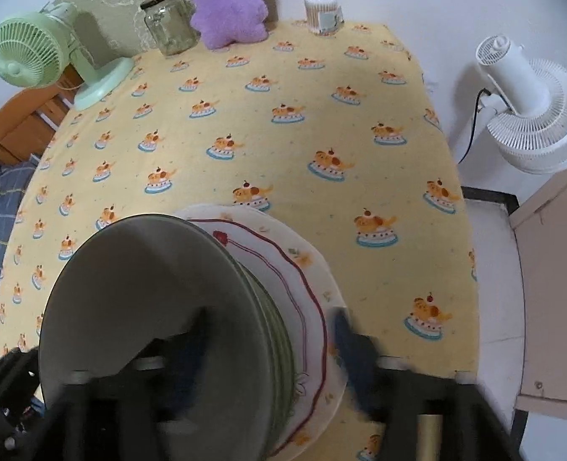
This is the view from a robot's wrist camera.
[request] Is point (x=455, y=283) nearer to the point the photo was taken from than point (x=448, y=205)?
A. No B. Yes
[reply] B.
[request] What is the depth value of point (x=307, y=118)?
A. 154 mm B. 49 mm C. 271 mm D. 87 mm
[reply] C.
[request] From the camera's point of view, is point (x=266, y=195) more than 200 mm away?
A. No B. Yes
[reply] B.
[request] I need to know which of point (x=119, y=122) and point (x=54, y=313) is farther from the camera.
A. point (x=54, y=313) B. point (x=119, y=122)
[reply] B.
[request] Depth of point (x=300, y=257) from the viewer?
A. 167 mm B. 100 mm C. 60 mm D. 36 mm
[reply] A.
